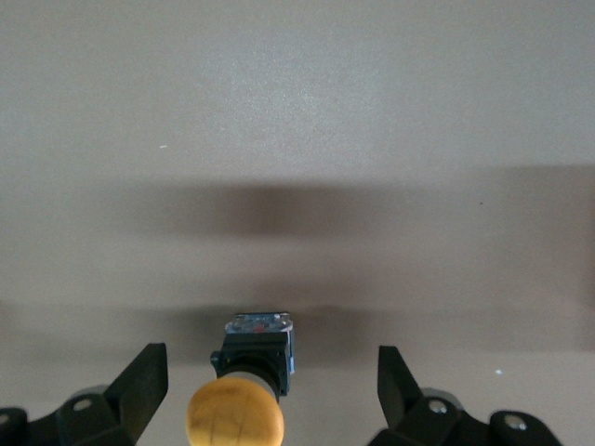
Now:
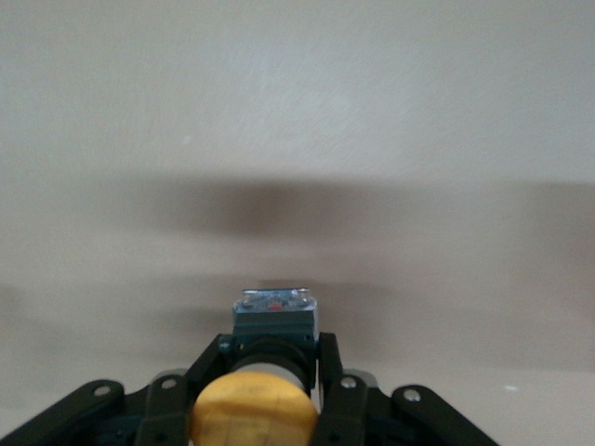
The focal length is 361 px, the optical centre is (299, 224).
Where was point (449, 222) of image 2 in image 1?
[425, 211]
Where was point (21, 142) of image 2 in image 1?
[4, 159]
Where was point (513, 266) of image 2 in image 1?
[492, 250]
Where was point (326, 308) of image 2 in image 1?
[311, 303]
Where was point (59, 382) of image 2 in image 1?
[55, 391]
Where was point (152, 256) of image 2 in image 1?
[138, 263]
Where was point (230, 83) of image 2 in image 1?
[200, 89]
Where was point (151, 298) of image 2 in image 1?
[139, 304]
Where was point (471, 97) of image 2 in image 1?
[437, 87]
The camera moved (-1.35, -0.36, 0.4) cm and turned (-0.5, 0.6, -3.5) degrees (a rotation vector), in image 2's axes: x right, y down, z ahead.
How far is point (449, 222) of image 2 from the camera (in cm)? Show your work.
Same point in image 1: (425, 211)
Lens distortion: small
Without the rotation = (425, 211) rotated by (0.5, -0.6, 3.5) degrees = (421, 215)
Disparity in x = 421 − 449 = -28 px
Pixels from centre = 421 − 299 = 122 px
Depth = (focal length × move right − pixels from centre × move ahead) ÷ disparity = (361 × (-1.35) − 122 × 0.4) ÷ (-28) = (-487.35 − 48.8) ÷ (-28) = -536.15 ÷ (-28) = 19.1 cm
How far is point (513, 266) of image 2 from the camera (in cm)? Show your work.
Same point in image 1: (492, 250)
Lens distortion: small
Without the rotation = (492, 250) rotated by (0.5, -0.6, 3.5) degrees = (485, 258)
Disparity in x = 485 − 513 = -28 px
Pixels from centre = 485 − 299 = 186 px
Depth = (focal length × move right − pixels from centre × move ahead) ÷ disparity = (361 × (-1.35) − 186 × 0.4) ÷ (-28) = (-487.35 − 74.4) ÷ (-28) = -561.75 ÷ (-28) = 20.1 cm
